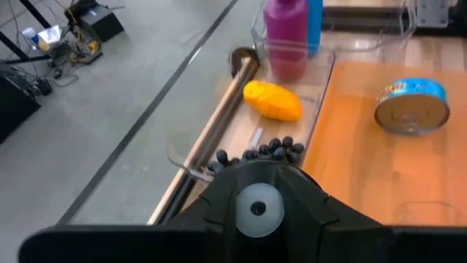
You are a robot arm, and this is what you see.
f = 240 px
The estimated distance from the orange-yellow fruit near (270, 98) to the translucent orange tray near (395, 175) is 21.3 cm.
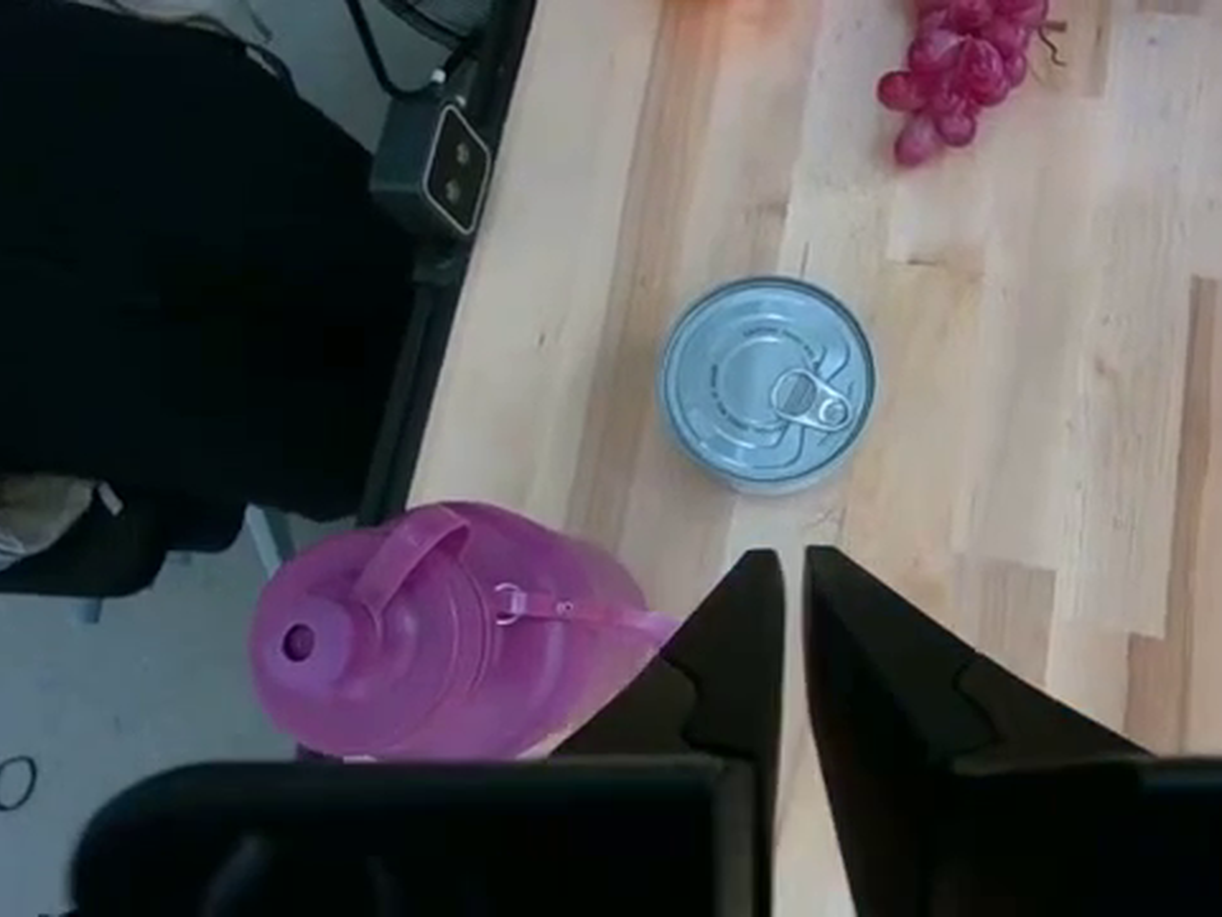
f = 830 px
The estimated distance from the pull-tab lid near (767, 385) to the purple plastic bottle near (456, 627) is 18.3 cm.
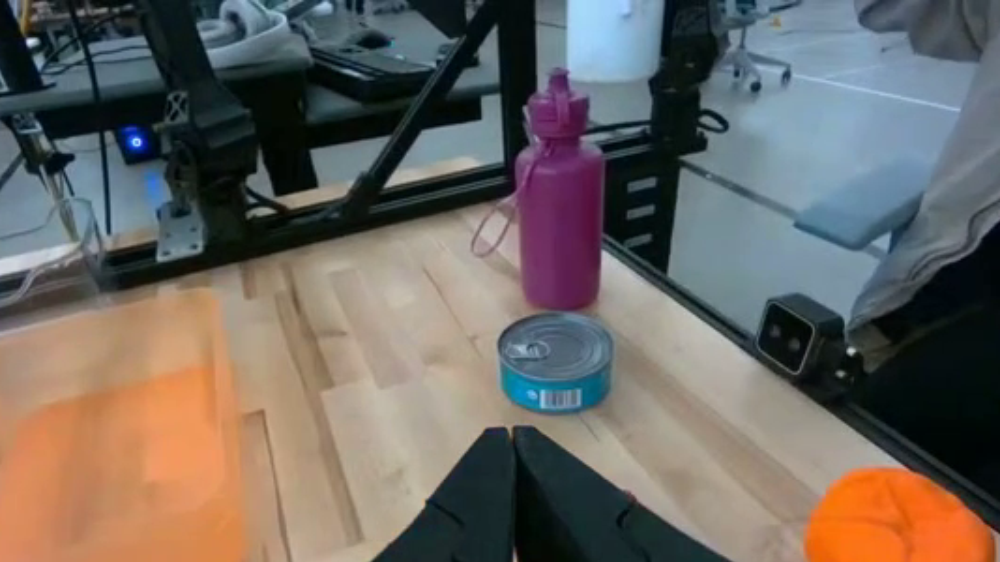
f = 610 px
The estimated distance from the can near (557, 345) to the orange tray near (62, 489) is 36.4 cm.
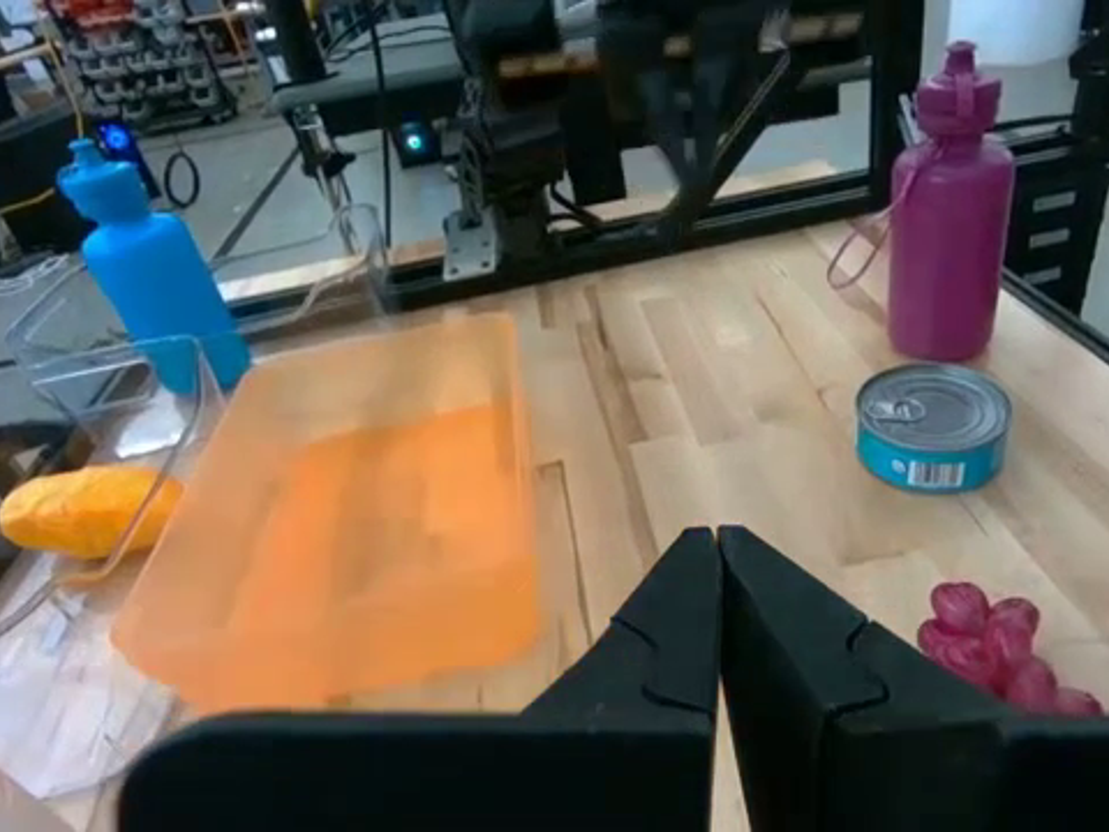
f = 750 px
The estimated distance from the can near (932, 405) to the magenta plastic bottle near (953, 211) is 12.2 cm.
